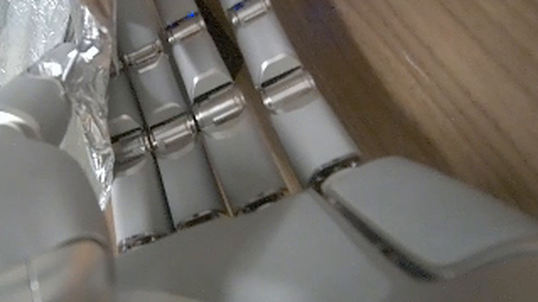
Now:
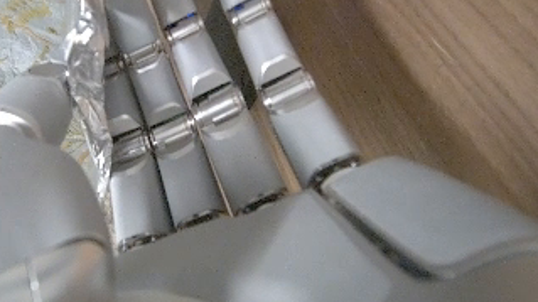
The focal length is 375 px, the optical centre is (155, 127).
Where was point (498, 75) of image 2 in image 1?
[484, 99]
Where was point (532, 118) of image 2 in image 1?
[529, 156]
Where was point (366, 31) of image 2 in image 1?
[328, 43]
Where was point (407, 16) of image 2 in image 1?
[373, 25]
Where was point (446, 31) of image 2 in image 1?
[419, 43]
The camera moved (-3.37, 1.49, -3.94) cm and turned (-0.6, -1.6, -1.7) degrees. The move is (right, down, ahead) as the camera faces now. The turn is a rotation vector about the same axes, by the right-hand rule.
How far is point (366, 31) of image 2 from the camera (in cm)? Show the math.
Match in image 1: (328, 43)
Lens distortion: small, but non-square pixels can throw off triangulation
Depth: about 23.6 cm
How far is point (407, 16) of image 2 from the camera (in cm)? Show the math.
Match in image 1: (373, 25)
Lens distortion: small, but non-square pixels can throw off triangulation
Depth: about 21.3 cm
